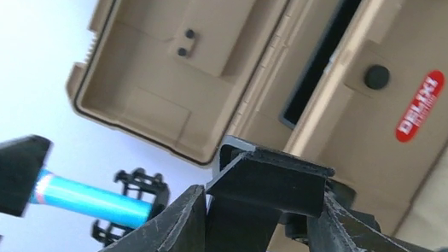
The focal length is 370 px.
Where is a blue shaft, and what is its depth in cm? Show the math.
Location: (61, 192)
Edge pixels: (87, 214), (95, 187)
Size in pixels = sqrt((95 - 87)^2 + (214 - 187)^2) = 28 px
Real size ≈ 3.1 cm
Distance = focal length * real size / size in pixels = 370 * 3.1 / 28 = 41.0 cm
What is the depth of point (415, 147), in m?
0.391
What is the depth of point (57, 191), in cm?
41.7
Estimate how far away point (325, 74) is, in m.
0.337
